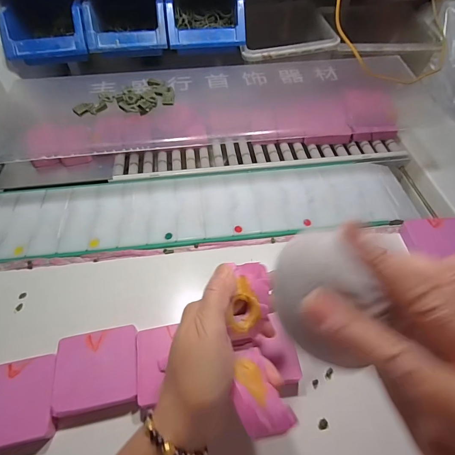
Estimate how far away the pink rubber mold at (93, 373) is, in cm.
32.3
